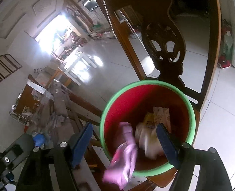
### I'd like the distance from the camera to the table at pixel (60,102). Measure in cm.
40 cm

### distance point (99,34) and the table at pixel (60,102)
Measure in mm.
3205 mm

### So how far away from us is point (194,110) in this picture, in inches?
15 in

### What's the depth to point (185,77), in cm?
89 cm

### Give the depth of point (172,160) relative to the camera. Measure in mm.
65 mm

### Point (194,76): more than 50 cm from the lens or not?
yes

